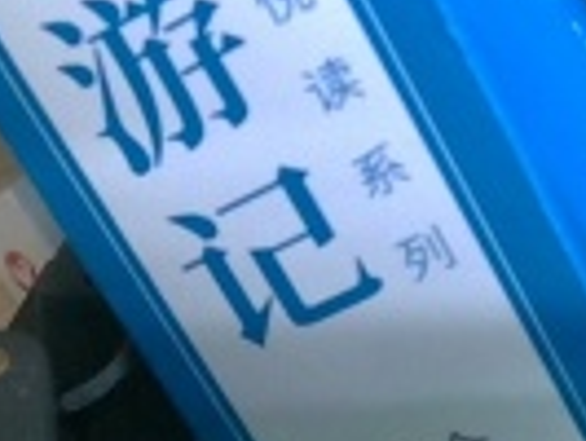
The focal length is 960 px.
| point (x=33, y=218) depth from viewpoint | 112 millimeters |
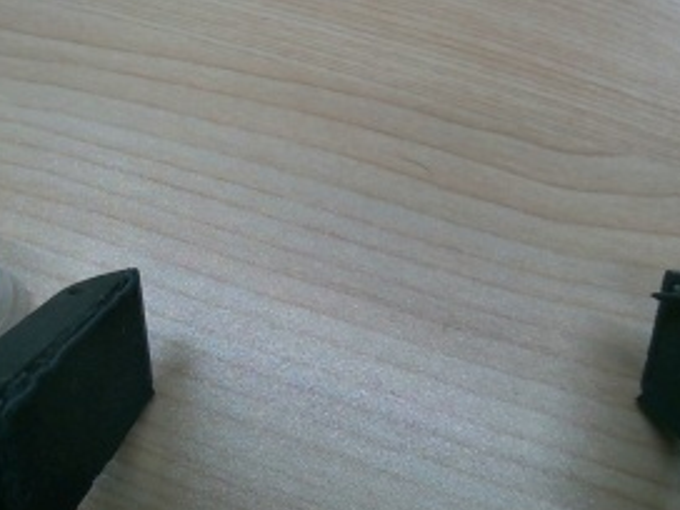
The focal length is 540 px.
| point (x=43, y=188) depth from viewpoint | 119 millimeters |
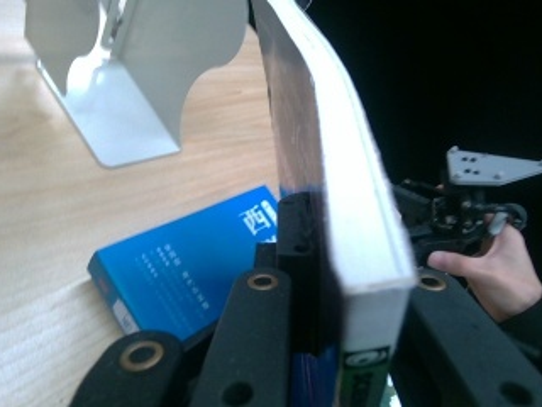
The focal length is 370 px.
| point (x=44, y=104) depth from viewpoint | 334 millimeters |
